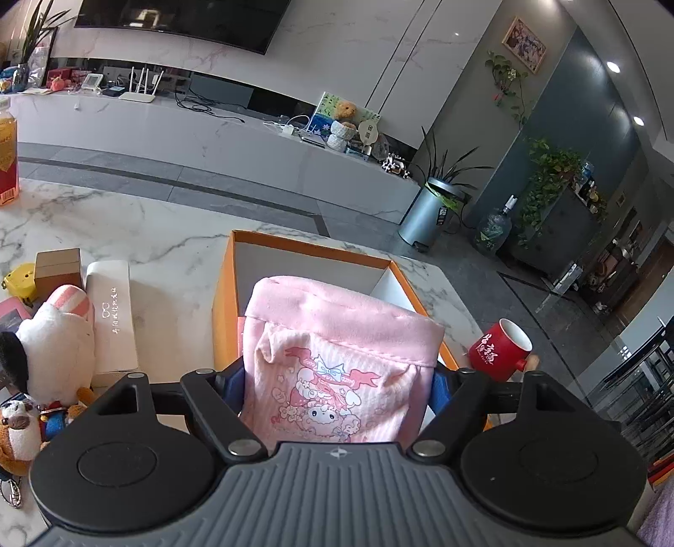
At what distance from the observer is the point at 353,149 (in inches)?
69.19

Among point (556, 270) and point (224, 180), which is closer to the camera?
point (224, 180)

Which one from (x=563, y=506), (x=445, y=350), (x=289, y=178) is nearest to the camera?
(x=563, y=506)

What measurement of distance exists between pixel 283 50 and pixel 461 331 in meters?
1.663

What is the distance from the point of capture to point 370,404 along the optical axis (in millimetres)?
103

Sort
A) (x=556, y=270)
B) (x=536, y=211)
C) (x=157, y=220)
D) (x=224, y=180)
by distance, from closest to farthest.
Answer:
1. (x=157, y=220)
2. (x=224, y=180)
3. (x=536, y=211)
4. (x=556, y=270)

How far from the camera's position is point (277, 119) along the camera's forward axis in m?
1.694

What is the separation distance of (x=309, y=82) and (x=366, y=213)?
0.887 m

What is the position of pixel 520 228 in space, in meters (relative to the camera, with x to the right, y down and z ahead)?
(1.620, -0.477, 2.438)

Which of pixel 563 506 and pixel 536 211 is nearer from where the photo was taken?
pixel 563 506

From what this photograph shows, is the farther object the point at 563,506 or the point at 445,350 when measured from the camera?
the point at 445,350

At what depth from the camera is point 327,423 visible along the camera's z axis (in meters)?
0.103

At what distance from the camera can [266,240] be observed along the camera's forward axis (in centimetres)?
31.5

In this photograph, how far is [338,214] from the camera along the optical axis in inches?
69.28

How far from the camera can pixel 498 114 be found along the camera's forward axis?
188.2 centimetres

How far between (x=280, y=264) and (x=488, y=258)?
252.9cm

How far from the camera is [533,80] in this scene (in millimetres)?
1712

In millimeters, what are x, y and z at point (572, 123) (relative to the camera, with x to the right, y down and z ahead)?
(2098, -1421, 1962)

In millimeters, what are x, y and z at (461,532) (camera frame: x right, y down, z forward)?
(21, 42, 37)

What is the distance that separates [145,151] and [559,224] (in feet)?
10.739

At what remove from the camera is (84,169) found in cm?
106.0

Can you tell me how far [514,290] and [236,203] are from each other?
2109 mm

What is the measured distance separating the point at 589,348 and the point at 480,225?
1596 mm
